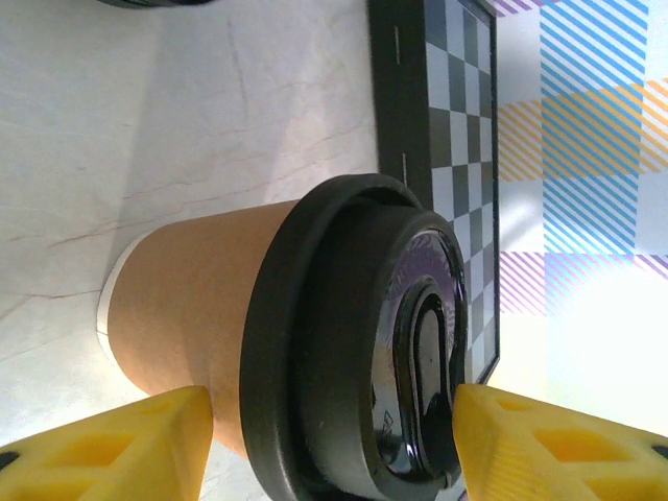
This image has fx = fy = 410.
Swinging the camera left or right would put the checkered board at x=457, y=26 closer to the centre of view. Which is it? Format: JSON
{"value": "right"}
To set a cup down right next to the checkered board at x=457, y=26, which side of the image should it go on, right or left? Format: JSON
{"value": "right"}
